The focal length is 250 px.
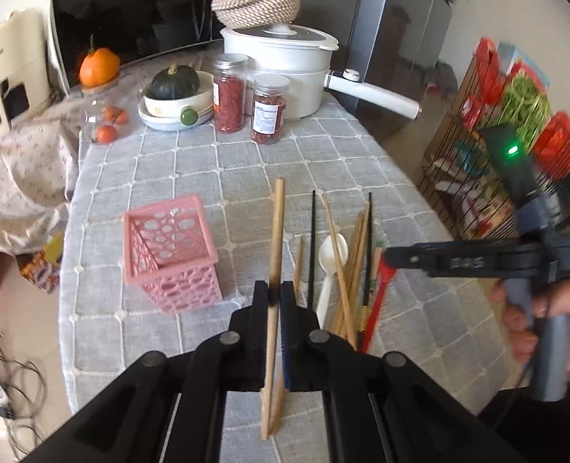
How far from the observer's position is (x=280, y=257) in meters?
0.140

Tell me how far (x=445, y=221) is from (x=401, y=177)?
253 mm

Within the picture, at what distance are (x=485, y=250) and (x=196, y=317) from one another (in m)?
0.265

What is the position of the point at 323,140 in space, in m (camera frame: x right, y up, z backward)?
(0.075, 0.175, -0.450)

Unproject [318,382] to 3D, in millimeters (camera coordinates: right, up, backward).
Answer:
(11, -48, -68)

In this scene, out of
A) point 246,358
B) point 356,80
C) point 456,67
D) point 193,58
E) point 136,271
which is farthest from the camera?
point 456,67

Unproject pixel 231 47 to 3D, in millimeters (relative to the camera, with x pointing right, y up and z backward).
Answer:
(-91, 330, -348)

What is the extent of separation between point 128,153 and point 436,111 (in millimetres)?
2090

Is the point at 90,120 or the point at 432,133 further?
the point at 432,133

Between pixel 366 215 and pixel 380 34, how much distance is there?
1.559 ft

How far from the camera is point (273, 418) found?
192 millimetres

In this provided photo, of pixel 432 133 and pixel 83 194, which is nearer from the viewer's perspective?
pixel 83 194

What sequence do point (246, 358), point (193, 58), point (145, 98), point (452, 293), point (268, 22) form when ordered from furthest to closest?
point (193, 58) → point (145, 98) → point (268, 22) → point (452, 293) → point (246, 358)

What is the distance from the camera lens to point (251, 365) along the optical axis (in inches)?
2.81

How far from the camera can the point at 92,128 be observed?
0.346 metres

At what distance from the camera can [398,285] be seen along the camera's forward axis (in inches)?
11.63

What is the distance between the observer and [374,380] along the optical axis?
0.214 feet

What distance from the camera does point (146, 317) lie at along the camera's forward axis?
232 millimetres

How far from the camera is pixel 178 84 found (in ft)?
1.197

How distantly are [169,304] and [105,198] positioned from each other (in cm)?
22.5

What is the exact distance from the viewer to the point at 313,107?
0.472 meters

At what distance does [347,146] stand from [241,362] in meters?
0.451
